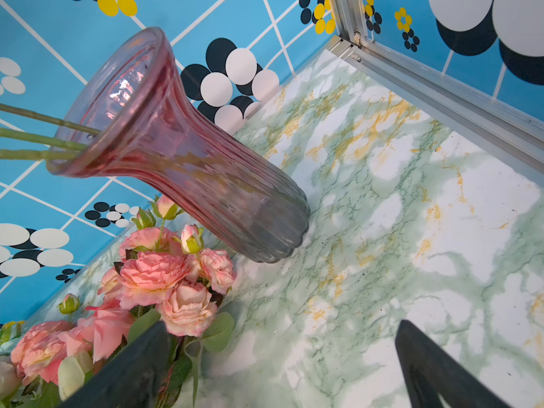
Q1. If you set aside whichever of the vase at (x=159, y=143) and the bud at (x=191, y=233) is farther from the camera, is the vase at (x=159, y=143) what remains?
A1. yes

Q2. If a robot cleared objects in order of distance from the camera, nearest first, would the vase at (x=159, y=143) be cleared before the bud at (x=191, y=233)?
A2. yes

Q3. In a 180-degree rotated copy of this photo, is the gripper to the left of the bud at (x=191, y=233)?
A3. yes

